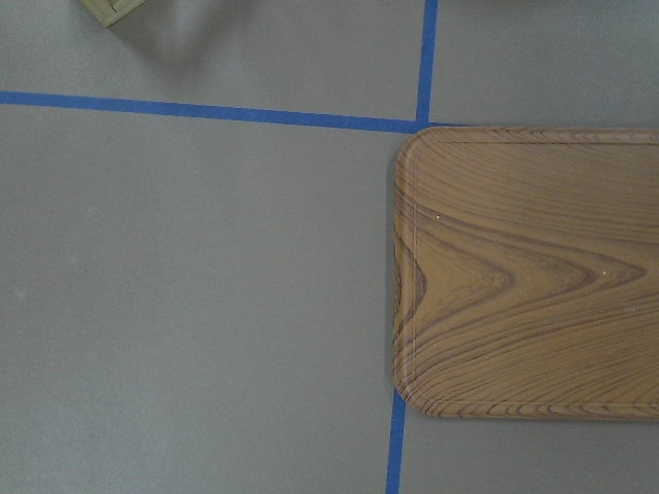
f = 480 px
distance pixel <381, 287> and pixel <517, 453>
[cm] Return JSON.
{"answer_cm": 16.2}
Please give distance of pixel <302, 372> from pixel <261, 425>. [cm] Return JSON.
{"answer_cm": 5.2}
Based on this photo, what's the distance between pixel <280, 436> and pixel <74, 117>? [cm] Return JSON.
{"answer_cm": 29.9}
